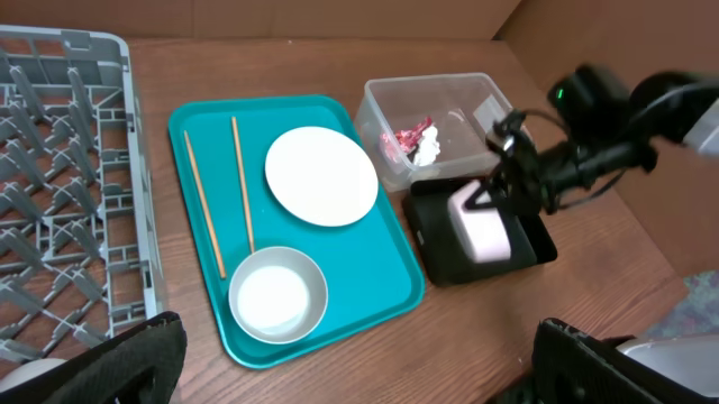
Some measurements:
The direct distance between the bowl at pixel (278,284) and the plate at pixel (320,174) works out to 197 millimetres.
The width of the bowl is 119 millimetres.
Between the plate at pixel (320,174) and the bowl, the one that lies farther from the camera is the plate.
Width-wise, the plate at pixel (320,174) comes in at 184 millimetres.
